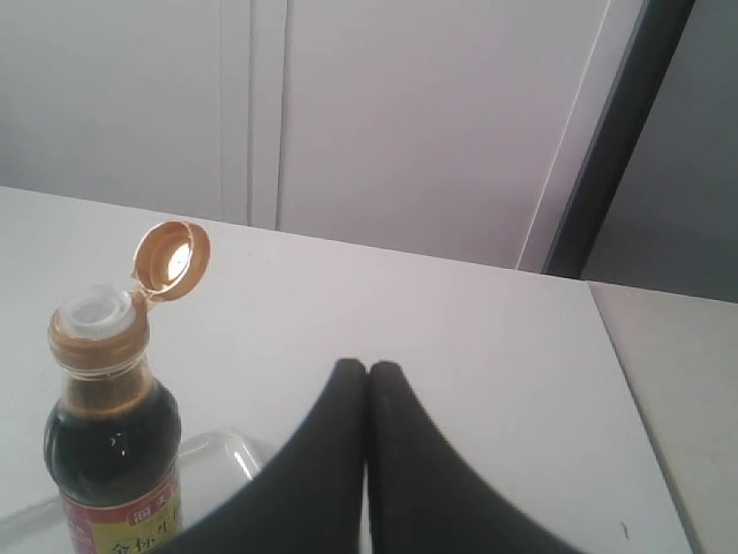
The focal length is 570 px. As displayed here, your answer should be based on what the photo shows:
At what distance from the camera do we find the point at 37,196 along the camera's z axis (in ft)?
2.647

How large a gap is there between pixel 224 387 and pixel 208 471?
92 mm

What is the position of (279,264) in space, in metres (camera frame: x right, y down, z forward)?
(-0.111, 0.017, 0.717)

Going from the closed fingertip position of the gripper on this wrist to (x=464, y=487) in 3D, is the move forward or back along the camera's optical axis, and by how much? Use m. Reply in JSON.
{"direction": "back", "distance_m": 0.047}

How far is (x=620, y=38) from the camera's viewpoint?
3.040 feet

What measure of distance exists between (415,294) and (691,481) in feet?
1.079

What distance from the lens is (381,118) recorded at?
1054 millimetres

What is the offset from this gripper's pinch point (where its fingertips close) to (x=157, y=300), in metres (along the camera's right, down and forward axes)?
(-0.099, -0.009, 0.151)

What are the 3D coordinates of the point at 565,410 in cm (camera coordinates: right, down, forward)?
(19.3, 15.4, 55.7)

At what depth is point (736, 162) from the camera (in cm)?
95.2

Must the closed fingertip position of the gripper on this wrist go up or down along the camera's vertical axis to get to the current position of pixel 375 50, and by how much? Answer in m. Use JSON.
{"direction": "up", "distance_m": 0.382}

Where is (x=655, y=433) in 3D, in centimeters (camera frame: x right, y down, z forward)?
(27.6, 17.4, 54.8)

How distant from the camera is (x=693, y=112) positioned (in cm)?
92.9

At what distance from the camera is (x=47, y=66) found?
108.6cm

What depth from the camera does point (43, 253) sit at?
0.694m

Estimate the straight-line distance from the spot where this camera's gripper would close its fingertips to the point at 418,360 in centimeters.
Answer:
48.5

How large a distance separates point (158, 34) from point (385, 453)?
110.4 centimetres

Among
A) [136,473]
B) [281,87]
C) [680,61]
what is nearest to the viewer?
[136,473]

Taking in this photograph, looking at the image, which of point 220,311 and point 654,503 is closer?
point 654,503

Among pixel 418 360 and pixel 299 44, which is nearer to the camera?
pixel 418 360

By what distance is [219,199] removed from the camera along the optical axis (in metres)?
1.195

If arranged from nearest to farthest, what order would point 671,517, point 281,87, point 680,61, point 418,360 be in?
point 671,517 → point 418,360 → point 680,61 → point 281,87

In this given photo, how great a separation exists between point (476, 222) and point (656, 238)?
12.81 inches

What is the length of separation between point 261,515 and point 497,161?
1.047 meters

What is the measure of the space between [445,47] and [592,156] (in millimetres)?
322

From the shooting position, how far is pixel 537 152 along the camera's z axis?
104.1 cm

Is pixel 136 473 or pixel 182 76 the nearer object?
pixel 136 473
